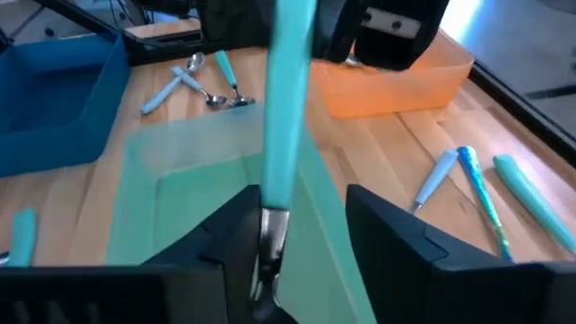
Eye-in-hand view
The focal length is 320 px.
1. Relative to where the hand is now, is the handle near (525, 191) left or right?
Right, that's it.
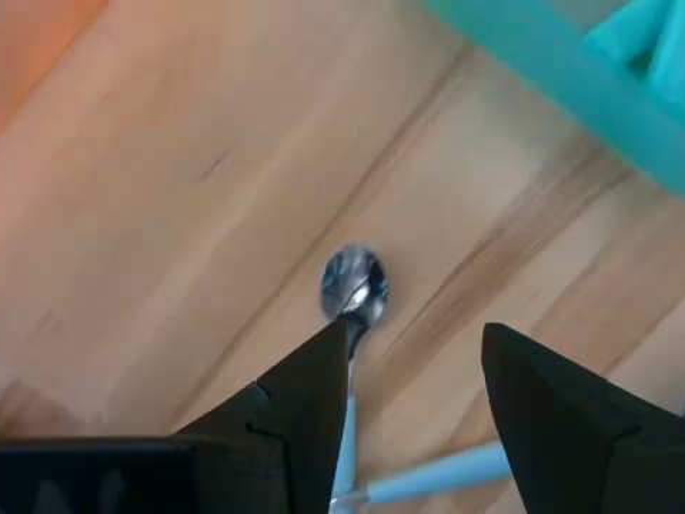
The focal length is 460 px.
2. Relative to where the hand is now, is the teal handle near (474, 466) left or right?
Right, that's it.
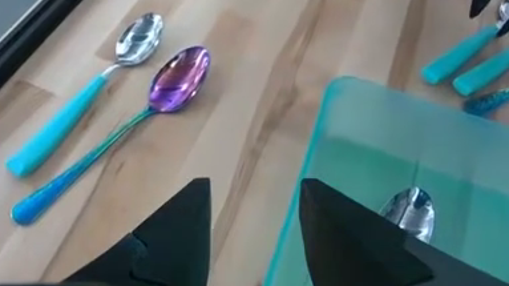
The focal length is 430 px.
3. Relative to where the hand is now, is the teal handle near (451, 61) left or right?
Right, that's it.
